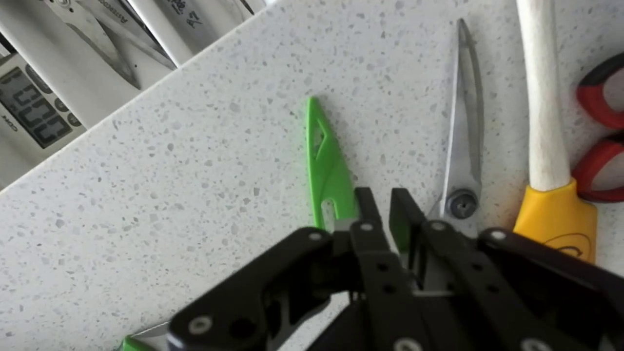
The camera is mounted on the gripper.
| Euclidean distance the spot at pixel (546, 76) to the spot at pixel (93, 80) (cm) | 34.3 |
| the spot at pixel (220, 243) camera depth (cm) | 21.8 |
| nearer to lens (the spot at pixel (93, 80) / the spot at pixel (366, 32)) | spot at pixel (366, 32) |
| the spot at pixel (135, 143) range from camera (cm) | 19.2 |
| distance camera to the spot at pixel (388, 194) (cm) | 21.8 |
